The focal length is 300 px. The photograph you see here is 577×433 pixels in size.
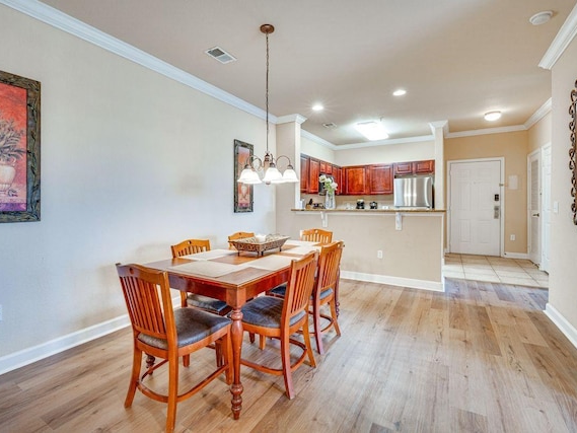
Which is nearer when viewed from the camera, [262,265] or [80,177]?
[262,265]

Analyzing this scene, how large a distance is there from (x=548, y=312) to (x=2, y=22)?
16.9ft

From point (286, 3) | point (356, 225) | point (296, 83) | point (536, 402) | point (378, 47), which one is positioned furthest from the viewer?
point (356, 225)

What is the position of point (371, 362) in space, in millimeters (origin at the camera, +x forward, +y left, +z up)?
(2165, -607, -1062)

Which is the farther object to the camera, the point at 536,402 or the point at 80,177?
the point at 80,177

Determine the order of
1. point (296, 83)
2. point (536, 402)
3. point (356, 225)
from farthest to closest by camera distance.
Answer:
point (356, 225) → point (296, 83) → point (536, 402)

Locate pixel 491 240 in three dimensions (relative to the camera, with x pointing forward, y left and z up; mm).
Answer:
(5937, -4094, -490)

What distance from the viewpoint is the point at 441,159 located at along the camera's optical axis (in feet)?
16.7

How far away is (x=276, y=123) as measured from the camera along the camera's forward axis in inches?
195

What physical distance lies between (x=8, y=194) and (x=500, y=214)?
7.16 m

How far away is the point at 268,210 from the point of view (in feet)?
15.8

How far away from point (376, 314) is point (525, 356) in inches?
48.1

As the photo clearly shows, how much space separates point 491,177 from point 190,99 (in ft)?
18.8

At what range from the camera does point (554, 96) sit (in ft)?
9.58

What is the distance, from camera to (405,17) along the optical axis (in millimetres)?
2330

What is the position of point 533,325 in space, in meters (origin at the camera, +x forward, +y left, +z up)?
(2.74, -2.29, -1.01)

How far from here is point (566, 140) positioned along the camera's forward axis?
2.64 meters

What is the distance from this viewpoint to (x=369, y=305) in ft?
10.9

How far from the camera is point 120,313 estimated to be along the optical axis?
282cm

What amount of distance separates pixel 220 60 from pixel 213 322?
2560mm

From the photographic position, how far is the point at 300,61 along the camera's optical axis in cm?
305

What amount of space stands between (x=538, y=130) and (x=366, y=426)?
5.60 meters
